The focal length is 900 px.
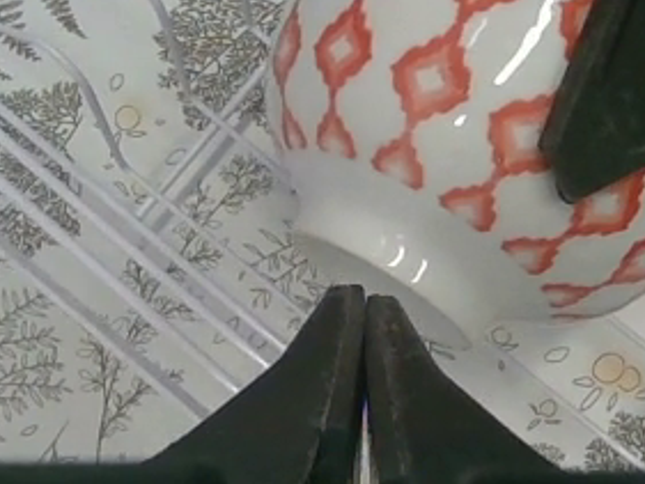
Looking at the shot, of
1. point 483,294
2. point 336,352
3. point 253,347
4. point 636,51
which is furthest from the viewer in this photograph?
point 253,347

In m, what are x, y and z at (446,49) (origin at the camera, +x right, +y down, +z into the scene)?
(0.023, -0.035, 0.163)

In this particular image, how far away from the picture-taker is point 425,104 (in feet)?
0.543

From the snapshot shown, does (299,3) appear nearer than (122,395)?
Yes

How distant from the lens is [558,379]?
301 millimetres

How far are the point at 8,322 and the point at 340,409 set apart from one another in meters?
0.249

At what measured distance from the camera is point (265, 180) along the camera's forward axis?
31.5 cm

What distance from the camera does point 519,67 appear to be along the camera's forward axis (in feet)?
0.524

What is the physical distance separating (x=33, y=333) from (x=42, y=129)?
0.072 metres

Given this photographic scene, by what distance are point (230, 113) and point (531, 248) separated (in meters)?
0.149

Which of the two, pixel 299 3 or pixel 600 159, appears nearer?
pixel 600 159

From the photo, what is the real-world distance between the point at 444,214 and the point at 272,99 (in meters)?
0.051

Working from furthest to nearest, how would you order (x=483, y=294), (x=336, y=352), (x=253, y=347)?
(x=253, y=347)
(x=483, y=294)
(x=336, y=352)

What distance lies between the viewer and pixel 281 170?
1.033 feet

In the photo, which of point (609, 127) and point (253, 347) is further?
point (253, 347)

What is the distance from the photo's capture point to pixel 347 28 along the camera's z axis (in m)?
0.174

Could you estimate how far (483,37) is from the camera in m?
0.161

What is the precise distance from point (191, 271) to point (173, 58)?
3.01 inches

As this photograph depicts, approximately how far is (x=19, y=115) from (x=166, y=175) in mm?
58

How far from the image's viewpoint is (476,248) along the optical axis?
0.570 feet

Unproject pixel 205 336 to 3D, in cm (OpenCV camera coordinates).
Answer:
(-4.0, 3.2, 31.4)

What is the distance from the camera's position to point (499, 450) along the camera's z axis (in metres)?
0.083

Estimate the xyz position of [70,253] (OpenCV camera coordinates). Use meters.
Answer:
(-0.088, 0.004, 0.319)
